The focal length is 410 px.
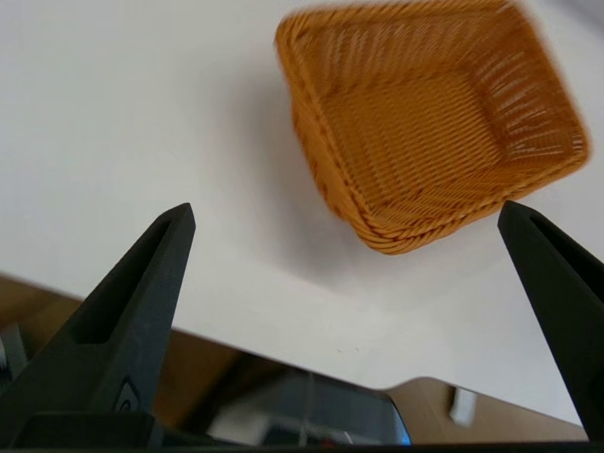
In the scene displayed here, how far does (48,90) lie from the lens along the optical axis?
1.009ft

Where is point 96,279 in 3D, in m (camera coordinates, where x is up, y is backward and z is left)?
(-0.037, -0.291, 0.144)

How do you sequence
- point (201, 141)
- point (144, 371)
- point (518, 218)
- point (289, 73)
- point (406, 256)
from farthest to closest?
point (406, 256) → point (201, 141) → point (289, 73) → point (518, 218) → point (144, 371)

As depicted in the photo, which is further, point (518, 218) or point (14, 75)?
point (14, 75)

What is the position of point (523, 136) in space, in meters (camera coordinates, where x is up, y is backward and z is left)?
(0.099, -0.431, -0.243)

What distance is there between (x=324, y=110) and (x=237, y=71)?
8.6cm

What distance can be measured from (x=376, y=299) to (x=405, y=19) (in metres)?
0.245

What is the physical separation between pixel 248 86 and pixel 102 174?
0.471ft

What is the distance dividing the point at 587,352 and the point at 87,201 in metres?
0.310

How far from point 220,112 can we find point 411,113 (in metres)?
0.199

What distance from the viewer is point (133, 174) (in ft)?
1.033

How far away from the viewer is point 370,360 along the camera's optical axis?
13.67 inches

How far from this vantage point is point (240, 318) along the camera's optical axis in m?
0.318

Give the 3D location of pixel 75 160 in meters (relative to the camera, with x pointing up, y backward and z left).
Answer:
(0.048, -0.303, 0.165)

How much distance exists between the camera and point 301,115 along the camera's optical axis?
30.9 centimetres

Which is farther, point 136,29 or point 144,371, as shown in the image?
point 136,29

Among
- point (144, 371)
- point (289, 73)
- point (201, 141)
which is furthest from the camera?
point (201, 141)

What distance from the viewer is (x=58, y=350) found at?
0.073 meters

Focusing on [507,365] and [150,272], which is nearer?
[150,272]

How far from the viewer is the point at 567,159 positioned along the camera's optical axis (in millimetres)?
369

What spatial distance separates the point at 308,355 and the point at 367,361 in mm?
54

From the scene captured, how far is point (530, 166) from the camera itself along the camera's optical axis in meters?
0.384

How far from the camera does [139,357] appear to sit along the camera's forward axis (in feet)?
0.268
